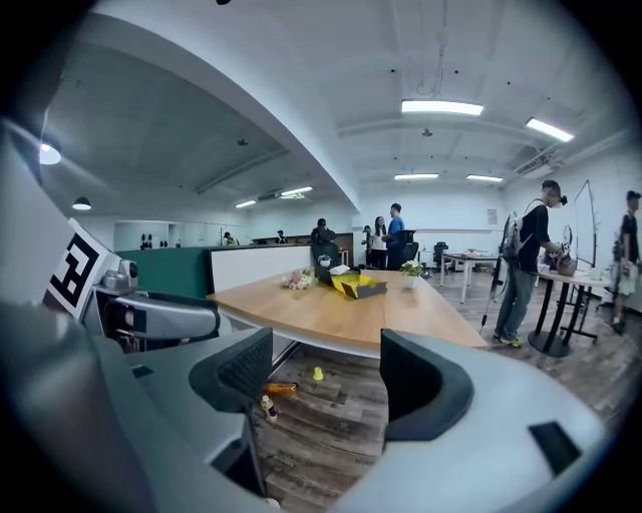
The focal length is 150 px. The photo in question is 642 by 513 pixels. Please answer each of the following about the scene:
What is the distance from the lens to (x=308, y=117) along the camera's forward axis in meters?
1.635

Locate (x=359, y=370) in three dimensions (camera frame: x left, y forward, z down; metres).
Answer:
(-0.297, 1.013, 0.896)

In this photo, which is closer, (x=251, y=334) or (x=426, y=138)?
(x=251, y=334)

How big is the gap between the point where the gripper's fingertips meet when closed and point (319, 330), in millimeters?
310

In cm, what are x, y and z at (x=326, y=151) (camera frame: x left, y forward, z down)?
(-7.9, 224.2, -174.6)

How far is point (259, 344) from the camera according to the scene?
7.1 cm

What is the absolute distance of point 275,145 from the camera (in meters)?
3.018

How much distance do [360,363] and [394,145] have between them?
4.437 metres

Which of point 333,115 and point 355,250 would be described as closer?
point 333,115

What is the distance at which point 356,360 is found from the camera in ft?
3.711

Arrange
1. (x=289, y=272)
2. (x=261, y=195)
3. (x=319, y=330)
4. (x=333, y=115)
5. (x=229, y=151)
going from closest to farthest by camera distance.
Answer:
(x=319, y=330)
(x=289, y=272)
(x=333, y=115)
(x=229, y=151)
(x=261, y=195)

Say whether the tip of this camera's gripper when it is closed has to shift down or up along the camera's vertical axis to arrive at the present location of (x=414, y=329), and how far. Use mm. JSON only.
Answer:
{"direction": "down", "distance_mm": 146}

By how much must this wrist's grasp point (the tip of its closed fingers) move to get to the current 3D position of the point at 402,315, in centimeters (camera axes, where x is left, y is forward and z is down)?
(-27.0, 33.6, 13.8)

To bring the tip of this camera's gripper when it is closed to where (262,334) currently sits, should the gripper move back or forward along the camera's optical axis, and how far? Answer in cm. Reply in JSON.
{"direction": "back", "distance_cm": 2.7}

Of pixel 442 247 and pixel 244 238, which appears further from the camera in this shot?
pixel 244 238

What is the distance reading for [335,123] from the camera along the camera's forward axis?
255.2 cm

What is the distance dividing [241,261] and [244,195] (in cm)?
624.0

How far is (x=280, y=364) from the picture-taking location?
1063 millimetres

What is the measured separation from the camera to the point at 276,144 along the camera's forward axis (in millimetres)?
2987

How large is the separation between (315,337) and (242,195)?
22.286 feet

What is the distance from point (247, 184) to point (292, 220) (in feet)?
7.287

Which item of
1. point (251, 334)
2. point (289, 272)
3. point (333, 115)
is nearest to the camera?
point (251, 334)

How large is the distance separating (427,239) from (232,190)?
290.43 inches

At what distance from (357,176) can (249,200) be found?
171.26 inches

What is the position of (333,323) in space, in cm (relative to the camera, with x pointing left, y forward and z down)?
(-3.4, 42.1, 19.5)

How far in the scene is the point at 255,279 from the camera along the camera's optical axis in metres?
0.883

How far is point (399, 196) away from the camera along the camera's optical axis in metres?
4.698
